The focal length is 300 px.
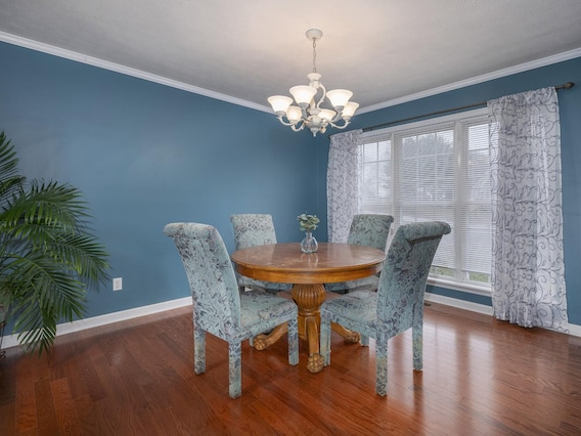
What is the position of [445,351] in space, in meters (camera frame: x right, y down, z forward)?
(1.23, 1.05, 2.36)

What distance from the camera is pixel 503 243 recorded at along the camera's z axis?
292cm

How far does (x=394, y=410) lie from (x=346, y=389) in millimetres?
312

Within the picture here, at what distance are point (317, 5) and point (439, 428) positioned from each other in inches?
103

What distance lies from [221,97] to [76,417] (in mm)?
3323

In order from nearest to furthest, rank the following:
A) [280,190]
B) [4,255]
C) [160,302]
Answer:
[4,255] < [160,302] < [280,190]

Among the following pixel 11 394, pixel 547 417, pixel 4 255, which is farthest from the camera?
pixel 4 255

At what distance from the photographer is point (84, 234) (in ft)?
9.47

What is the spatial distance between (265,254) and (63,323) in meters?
1.99

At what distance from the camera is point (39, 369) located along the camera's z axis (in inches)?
87.0

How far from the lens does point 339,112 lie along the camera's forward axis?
2.24 meters

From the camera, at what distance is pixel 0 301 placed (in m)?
1.96

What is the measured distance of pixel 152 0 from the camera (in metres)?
2.04

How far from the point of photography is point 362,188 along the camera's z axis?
4.33m

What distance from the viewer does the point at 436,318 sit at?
3045mm

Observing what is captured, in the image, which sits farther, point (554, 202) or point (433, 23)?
point (554, 202)

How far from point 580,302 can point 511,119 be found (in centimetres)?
179

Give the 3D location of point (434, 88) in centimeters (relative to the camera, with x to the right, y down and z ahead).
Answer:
(168, -151, 349)

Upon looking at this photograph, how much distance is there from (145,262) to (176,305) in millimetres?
605

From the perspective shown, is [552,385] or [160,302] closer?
[552,385]

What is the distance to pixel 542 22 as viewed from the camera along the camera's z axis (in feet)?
7.21

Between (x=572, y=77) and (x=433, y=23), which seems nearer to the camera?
(x=433, y=23)

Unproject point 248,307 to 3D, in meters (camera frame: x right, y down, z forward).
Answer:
(-0.28, 0.60, 2.04)
